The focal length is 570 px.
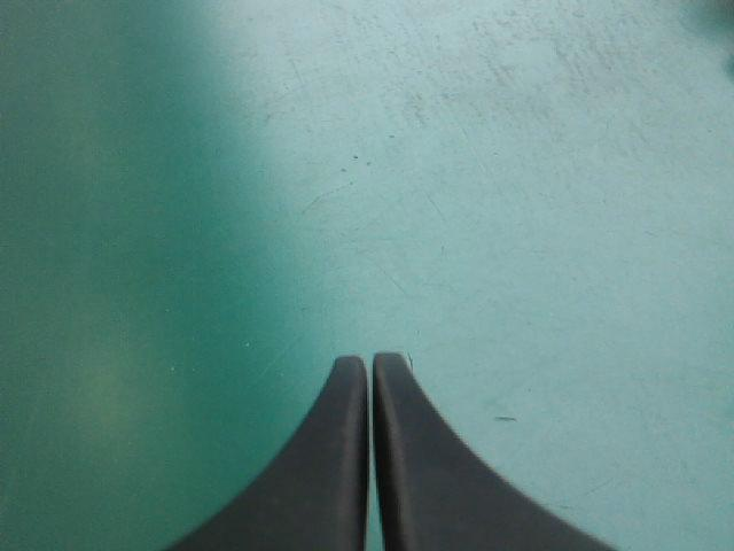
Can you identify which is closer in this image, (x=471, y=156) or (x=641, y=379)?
(x=641, y=379)

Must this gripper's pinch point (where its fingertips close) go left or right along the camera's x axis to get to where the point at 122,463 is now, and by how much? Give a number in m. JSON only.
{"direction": "left", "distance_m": 0.113}

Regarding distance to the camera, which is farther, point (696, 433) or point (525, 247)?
point (525, 247)

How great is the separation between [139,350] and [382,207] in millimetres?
158

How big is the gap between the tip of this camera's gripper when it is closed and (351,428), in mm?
34

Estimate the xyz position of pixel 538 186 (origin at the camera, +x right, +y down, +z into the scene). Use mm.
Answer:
(107, -37, 344)

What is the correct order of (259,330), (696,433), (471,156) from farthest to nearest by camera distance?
(471,156)
(259,330)
(696,433)

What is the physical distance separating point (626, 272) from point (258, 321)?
19.7 cm

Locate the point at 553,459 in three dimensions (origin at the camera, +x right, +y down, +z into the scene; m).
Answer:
(0.083, 0.092, 0.248)

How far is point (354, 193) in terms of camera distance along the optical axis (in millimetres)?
355

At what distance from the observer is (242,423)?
0.271m

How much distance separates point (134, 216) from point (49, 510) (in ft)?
0.566

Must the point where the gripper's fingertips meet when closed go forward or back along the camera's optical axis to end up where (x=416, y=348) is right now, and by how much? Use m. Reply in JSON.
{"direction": "forward", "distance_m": 0.166}

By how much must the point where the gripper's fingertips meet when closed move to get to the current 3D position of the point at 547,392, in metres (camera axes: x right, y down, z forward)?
(0.085, 0.036, 0.147)

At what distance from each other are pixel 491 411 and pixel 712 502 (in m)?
0.093

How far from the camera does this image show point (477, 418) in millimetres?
262

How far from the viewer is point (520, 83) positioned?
0.405 meters

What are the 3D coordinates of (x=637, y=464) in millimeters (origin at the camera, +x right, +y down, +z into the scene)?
(117, 93, 244)

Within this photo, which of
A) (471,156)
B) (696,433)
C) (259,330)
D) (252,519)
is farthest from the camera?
(471,156)

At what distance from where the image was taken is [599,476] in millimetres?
243

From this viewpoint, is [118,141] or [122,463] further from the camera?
[118,141]

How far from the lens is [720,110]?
36.8cm

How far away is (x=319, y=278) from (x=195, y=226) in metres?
0.090

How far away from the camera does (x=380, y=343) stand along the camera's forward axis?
289 millimetres

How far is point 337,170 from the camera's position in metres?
0.369

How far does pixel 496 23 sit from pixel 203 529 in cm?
45.8

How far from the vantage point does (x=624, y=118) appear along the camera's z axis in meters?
0.373
